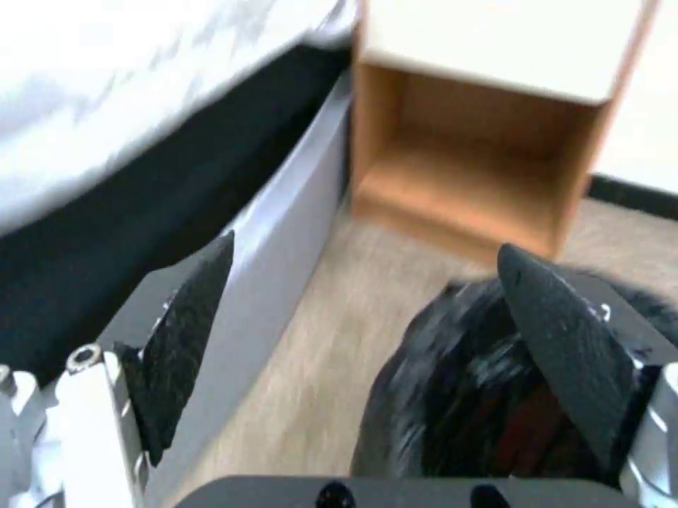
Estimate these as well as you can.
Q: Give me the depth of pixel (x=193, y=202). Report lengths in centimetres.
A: 39.5 centimetres
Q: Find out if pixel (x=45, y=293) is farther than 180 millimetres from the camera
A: yes
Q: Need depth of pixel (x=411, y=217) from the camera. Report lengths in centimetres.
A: 70.6 centimetres
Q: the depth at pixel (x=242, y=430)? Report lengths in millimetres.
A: 485 millimetres
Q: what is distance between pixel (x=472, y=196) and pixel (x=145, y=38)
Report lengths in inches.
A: 24.4 inches
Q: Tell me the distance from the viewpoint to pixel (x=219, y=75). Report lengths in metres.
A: 0.357 metres
